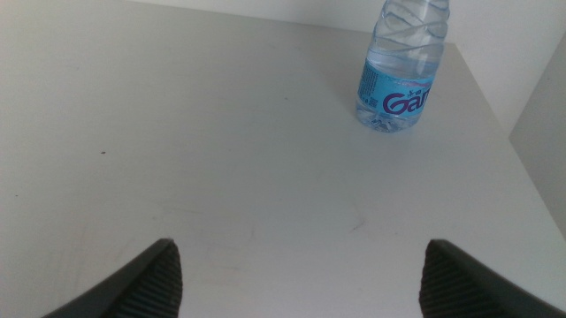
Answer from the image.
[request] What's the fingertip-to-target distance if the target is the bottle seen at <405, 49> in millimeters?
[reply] 281 mm.
